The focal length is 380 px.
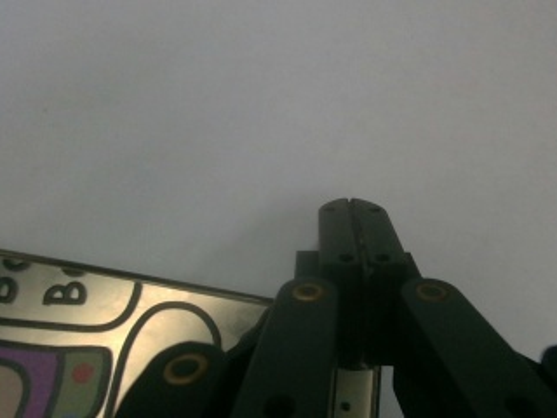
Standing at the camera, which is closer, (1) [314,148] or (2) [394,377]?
(2) [394,377]

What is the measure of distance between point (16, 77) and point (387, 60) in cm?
12.3

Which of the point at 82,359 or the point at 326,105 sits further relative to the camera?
the point at 326,105

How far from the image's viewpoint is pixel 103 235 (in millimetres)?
106

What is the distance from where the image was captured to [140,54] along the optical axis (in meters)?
0.13

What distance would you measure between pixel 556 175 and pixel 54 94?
0.566 feet

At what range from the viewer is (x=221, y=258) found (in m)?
0.11

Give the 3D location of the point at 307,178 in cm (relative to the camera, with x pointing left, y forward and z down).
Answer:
(-0.9, 11.9, -1.0)

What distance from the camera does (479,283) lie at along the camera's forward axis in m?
0.11

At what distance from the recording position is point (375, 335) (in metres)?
0.07

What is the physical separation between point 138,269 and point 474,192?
0.356 ft

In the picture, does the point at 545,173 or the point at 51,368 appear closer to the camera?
the point at 51,368

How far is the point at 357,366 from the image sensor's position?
3.04 inches

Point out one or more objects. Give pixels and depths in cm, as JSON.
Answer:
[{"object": "flat printed packet", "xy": [49, 340], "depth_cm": 7.8}]

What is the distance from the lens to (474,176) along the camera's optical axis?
4.99 inches

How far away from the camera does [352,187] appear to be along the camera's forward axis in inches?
4.72

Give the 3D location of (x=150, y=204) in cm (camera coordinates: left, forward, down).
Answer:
(3.6, 11.1, -0.1)

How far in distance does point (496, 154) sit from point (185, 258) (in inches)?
4.47
